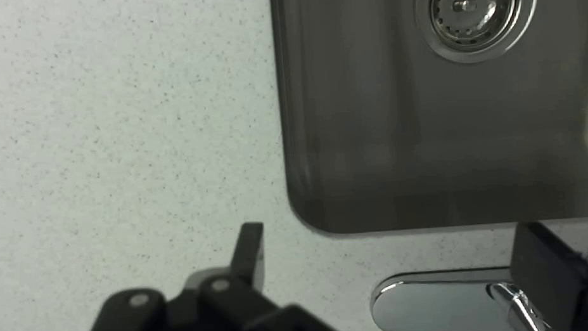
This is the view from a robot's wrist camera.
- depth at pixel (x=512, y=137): 49.3 cm
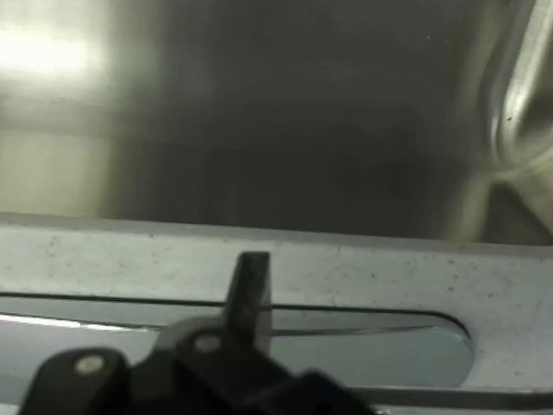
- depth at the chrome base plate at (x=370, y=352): 32.0 cm
